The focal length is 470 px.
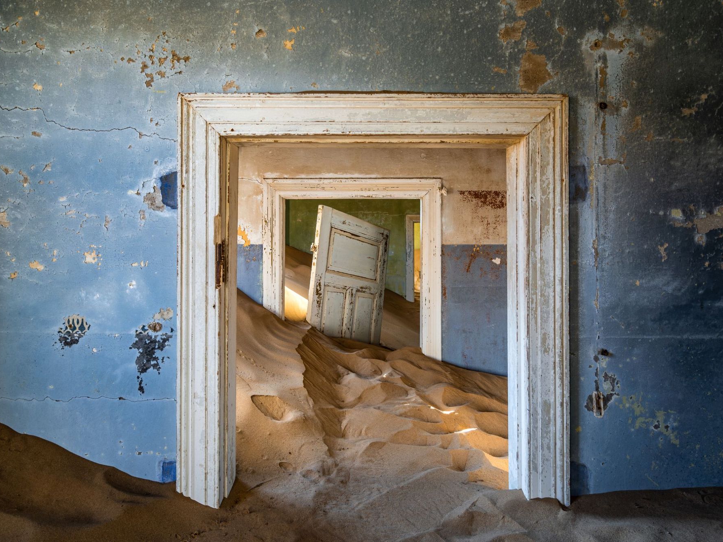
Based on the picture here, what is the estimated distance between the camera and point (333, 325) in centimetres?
504

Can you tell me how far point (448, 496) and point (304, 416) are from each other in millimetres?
1087

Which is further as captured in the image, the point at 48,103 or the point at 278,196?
the point at 278,196

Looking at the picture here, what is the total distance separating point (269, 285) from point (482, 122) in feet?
9.96

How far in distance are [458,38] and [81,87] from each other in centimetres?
149

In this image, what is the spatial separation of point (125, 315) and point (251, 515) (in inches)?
38.1

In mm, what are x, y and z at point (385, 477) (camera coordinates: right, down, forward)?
(123, 1060, 2423)

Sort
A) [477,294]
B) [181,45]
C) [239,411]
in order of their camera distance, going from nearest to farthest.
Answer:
[181,45], [239,411], [477,294]

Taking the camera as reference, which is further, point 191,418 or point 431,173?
point 431,173

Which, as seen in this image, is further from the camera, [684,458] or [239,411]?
[239,411]

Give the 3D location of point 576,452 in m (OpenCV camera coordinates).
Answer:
(0.88, 0.74, 1.94)

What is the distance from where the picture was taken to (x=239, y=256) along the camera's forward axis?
14.8 feet

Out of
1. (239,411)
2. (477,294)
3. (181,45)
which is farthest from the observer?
(477,294)

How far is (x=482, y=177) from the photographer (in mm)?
4302

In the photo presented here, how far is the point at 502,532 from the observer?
5.89 ft

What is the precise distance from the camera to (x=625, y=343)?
1.91 m

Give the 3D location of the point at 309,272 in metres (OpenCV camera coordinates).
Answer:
(-0.87, 0.02, 7.94)

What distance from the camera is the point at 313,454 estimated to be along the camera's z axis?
2.65 meters

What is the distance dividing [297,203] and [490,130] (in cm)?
751

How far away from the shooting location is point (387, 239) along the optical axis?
5.63m

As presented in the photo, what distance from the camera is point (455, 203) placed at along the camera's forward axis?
4.30 meters

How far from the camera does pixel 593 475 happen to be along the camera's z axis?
194cm

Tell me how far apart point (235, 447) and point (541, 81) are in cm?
206
